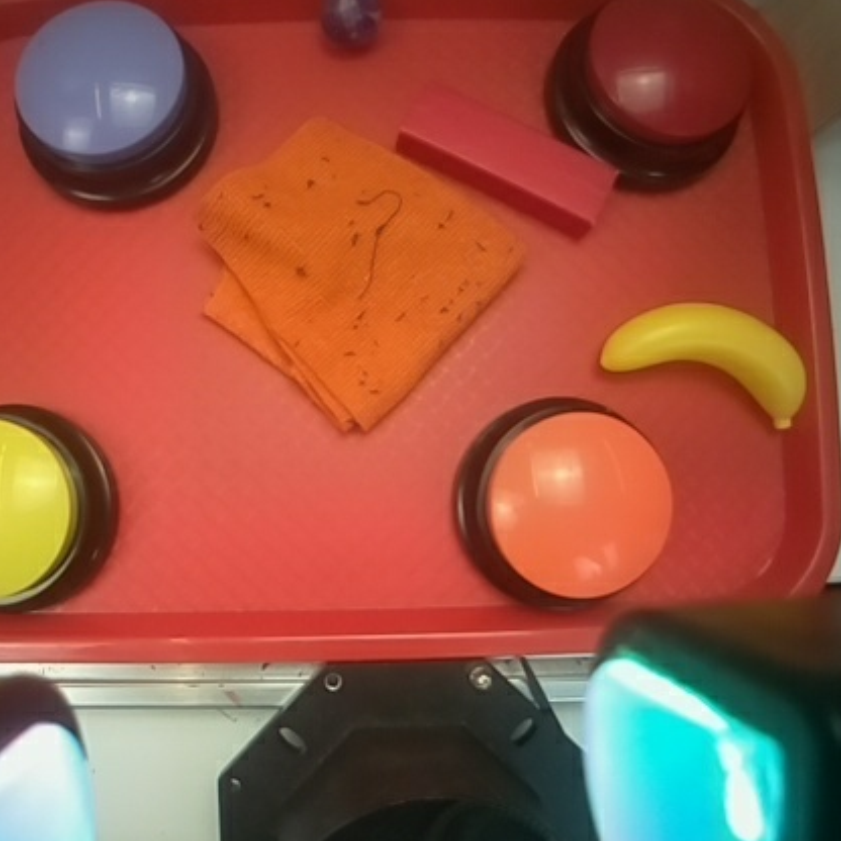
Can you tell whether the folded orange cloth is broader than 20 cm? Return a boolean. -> false
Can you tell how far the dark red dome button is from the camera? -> It's 26.3 cm away.
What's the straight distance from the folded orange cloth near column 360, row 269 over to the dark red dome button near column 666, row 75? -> Best guess: 15.0 cm.
